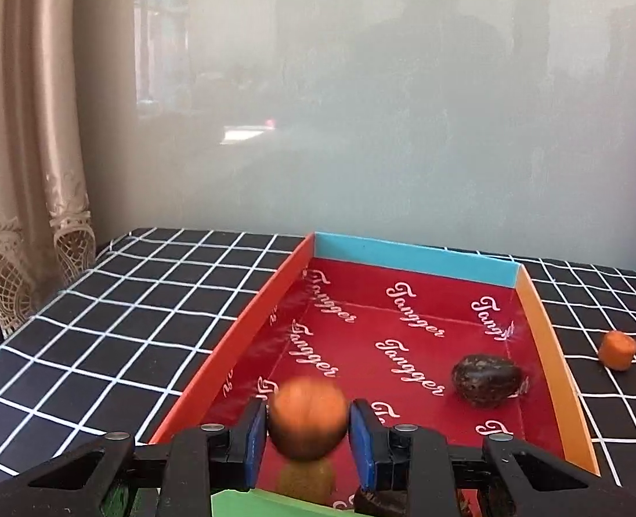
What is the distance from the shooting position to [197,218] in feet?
1.856

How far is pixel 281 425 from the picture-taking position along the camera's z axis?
125 mm

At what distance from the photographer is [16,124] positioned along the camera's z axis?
1.425ft

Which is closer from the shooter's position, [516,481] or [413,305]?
[516,481]

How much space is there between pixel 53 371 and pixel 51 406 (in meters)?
0.038

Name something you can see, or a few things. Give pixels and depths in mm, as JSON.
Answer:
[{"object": "red-lined box", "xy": [245, 322], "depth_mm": 221}, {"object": "dark fruit", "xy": [486, 380], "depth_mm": 224}, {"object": "blurred orange fruit", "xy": [307, 419], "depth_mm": 124}]

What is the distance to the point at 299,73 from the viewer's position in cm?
48.1

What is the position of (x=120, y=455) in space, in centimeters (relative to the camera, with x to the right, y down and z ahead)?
(-4.2, 4.1, 7.8)

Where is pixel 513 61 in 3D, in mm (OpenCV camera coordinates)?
(227, -235, 434)

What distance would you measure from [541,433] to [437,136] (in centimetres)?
37.4

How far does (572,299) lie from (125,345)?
40.6 centimetres

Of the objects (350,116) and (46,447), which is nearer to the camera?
(46,447)

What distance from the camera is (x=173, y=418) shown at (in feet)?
0.486

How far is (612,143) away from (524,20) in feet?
0.605

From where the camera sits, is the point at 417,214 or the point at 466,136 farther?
the point at 417,214

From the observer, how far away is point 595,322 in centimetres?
34.0

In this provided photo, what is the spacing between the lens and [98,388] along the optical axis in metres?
0.242

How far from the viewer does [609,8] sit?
37.9 centimetres
